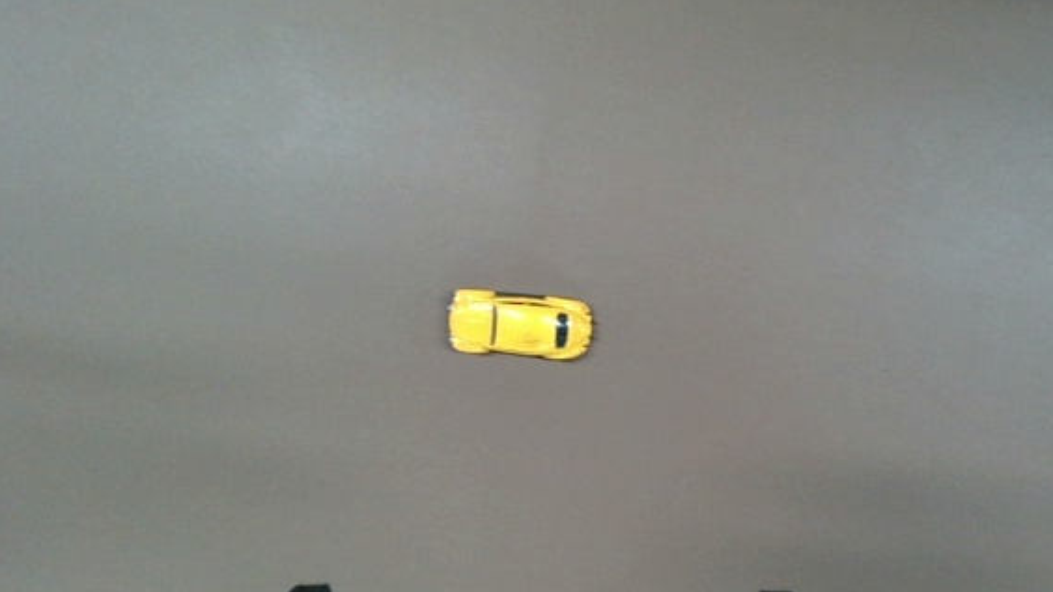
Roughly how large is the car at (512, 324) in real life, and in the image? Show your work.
Real size ≈ 10.8 cm
Opposite edges: (448, 319), (593, 331)
Apparent size = √((593 − 448)² + (331 − 319)²) = 145 px
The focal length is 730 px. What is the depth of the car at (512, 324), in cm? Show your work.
Distance = focal length × real size / apparent size = 730 × 10.8 / 145 = 54.4 cm
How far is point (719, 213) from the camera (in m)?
0.544
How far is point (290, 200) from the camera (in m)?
0.553
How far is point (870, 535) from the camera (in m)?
0.568
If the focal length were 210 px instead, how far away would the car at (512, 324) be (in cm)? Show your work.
Distance = focal length × real size / apparent size = 210 × 10.8 / 145 = 15.6 cm
